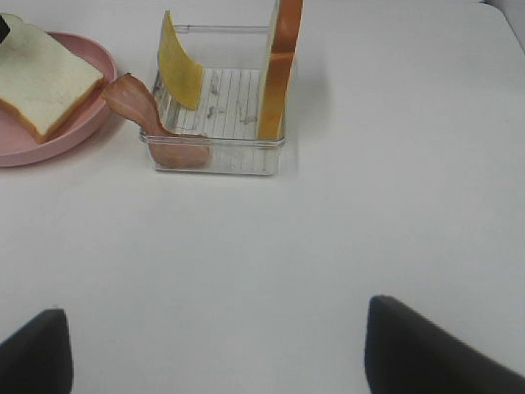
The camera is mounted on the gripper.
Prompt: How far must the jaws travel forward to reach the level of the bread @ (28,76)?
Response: ~0.414 m.

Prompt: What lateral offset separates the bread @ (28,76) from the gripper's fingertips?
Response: Left: 0.175 m.

